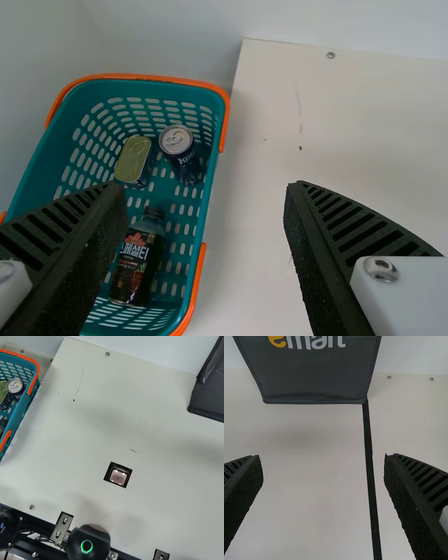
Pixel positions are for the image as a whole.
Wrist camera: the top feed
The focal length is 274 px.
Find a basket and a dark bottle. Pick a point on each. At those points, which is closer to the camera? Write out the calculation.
Basket: pixel (199, 237), depth ≈ 32.7 cm
Dark bottle: pixel (140, 258), depth ≈ 45.2 cm
Depths: 32.7 < 45.2
Answer: basket
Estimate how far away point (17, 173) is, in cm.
47.3
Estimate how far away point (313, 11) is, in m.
0.463
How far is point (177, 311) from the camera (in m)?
0.429
